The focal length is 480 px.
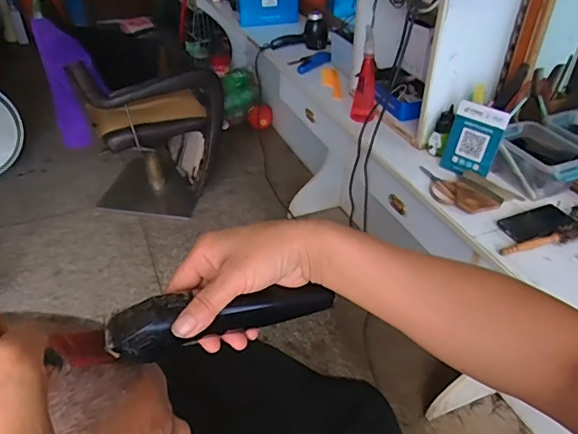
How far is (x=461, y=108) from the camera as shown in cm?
113.6

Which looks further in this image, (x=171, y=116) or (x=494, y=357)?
(x=171, y=116)

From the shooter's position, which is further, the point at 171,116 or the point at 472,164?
the point at 171,116

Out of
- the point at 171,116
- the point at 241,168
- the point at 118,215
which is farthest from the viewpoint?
the point at 241,168

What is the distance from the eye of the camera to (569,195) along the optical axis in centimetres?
109.9

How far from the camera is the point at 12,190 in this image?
2445 mm

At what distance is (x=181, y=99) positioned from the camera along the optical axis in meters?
1.933

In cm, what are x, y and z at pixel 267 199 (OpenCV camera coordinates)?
(-10.3, -8.0, 227.0)

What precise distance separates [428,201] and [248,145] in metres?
1.736

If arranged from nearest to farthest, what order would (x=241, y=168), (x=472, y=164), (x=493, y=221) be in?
1. (x=493, y=221)
2. (x=472, y=164)
3. (x=241, y=168)

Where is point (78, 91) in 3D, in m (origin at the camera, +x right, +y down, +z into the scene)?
(-0.733, -0.436, 1.682)

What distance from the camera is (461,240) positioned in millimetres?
1050

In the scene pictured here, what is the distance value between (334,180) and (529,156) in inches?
41.93

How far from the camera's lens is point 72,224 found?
7.155ft

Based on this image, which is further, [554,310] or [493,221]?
[493,221]

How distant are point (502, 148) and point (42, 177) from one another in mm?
2294

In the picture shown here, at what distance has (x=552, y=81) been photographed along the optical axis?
1.207 metres

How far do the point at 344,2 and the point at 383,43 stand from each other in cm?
99.1

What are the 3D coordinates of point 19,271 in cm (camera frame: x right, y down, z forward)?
(-107.6, 21.7, 193.0)

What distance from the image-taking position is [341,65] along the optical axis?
64.79 inches

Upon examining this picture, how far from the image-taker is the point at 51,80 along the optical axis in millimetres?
1715

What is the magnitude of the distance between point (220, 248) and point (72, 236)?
197.5 centimetres

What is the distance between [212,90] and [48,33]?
59.3 cm
